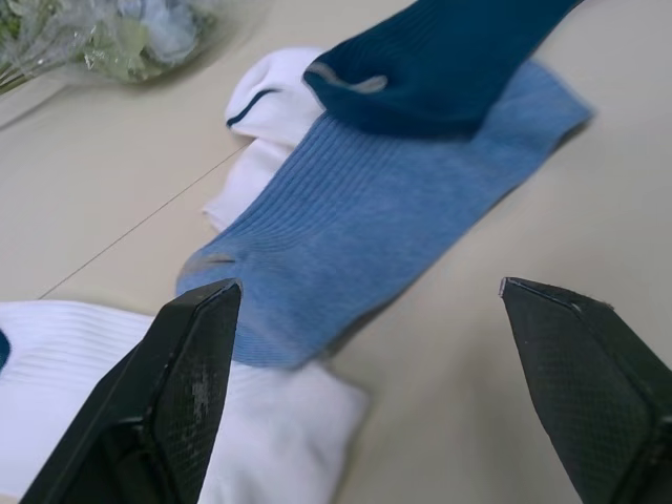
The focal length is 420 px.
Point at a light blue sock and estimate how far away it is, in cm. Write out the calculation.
Location: (360, 210)
Edge pixels: (313, 126), (435, 261)
Size in the image = √((435 - 313)² + (261 - 126)²) = 182 px
True size ≈ 7.8 cm
Distance = focal length · true size / size in the image = 420 · 7.8 / 182 = 18.0 cm
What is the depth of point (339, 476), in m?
0.135
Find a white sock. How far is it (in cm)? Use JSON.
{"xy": [274, 109], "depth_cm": 24.0}
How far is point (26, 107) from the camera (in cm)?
37.9
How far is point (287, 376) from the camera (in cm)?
15.2
